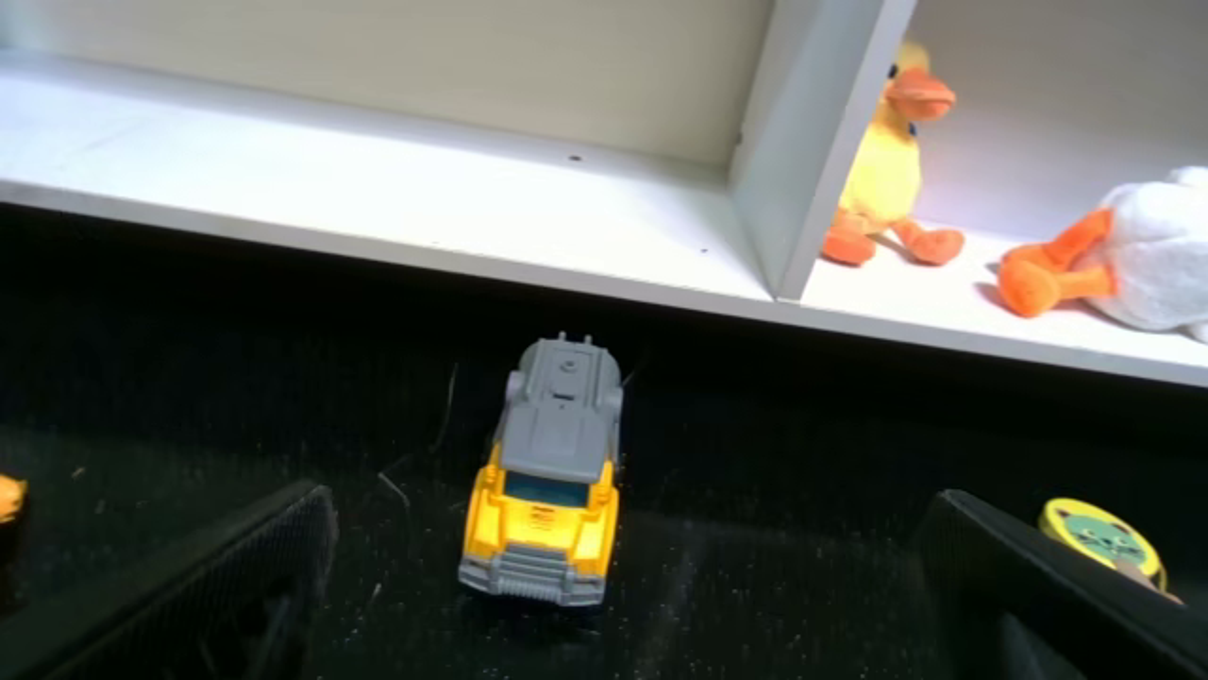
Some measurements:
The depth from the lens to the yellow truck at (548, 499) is 0.235 m.
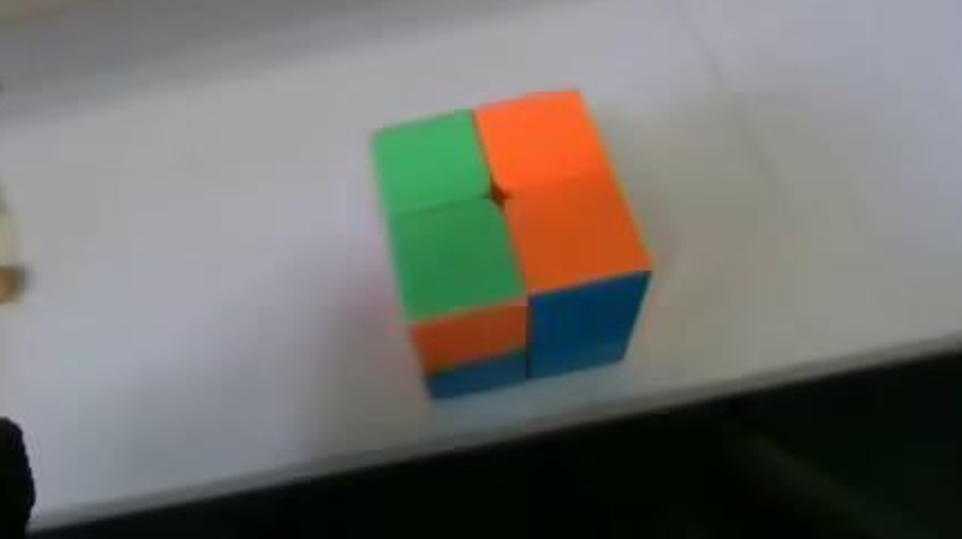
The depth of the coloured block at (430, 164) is 0.170 m.
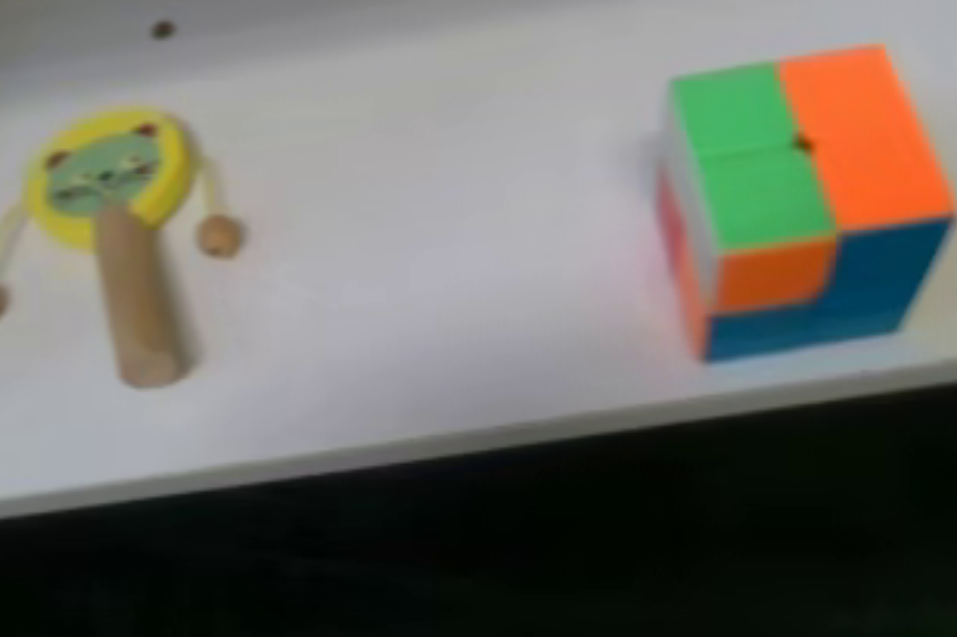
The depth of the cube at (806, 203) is 0.218 m.
